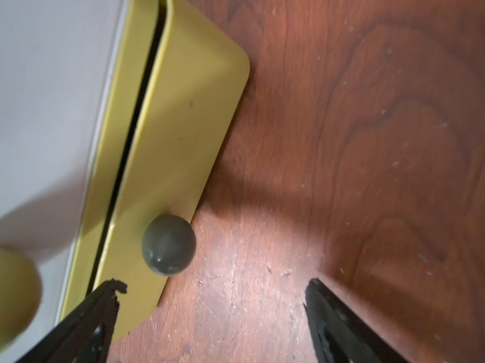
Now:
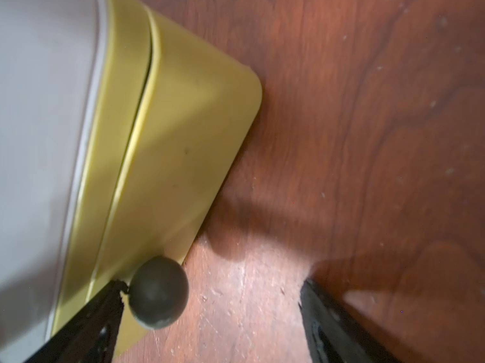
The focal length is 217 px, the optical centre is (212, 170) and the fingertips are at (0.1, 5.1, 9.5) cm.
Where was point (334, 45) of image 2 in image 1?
[310, 64]
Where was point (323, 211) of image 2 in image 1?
[302, 199]
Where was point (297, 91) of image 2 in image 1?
[281, 99]
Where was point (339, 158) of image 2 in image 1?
[314, 154]
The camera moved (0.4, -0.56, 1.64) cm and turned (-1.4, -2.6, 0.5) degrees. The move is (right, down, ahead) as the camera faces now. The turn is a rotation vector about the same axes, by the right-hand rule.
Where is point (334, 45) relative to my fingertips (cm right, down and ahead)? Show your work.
Same point in image 1: (310, 64)
Lens distortion: small
Corrected for the turn = (310, 64) rotated by (1.4, 2.6, -0.5) degrees = (322, 54)
Disparity in x = 322 − 334 = -12 px
Pixels from centre = 322 − 212 = 110 px
Depth = (focal length × move right − pixels from centre × move ahead) / disparity = (217 × 0.4 − 110 × 1.64) / (-12) = (86.8 − 180.4) / (-12) = -93.6 / (-12) = 7.8 cm
Right of the camera ≈ 4.4 cm
Down from the camera ≈ -4.2 cm
Offset = (right, down, depth) − fingertips = (4.4, -4.2, 7.8) − (0.1, 5.1, 9.5) = (4.3, -9.3, -1.7) cm
Would the fingertips close on that exact spot? no
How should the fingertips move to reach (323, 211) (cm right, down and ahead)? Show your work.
Same point in image 1: (302, 199)
Lens distortion: small
Corrected for the turn = (302, 199) rotated by (1.4, 2.6, -0.5) degrees = (314, 193)
Disparity in y = 193 − 211 = -18 px
Pixels from centre = 193 − 170 = 23 px
Depth = (focal length × move down − pixels from centre × move ahead) / disparity = (217 × (-0.56) − 23 × 1.64) / (-18) = (-121.52 − 37.72) / (-18) = -159.24 / (-18) = 8.8 cm
Right of the camera = (x − centre x) × depth / focal length = (323 − 212) × 8.8 / 217 = 4.5 cm
Down from the camera = (y − centre y) × depth / focal length = (211 − 170) × 8.8 / 217 = 1.7 cm
Offset = (right, down, depth) − fingertips = (4.5, 1.7, 8.8) − (0.1, 5.1, 9.5) = (4.4, -3.4, -0.7) cm
Would the fingertips close on that exact spot? no
